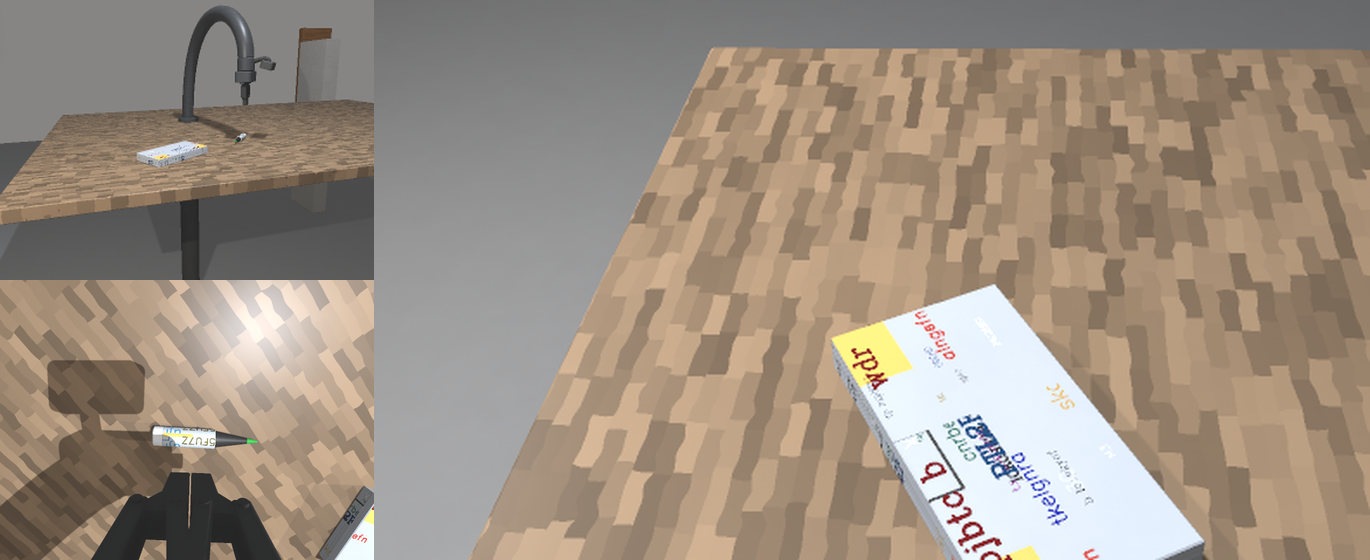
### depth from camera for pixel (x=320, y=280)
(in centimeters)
20.2

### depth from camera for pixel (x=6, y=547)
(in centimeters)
27.9

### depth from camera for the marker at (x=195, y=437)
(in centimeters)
22.1

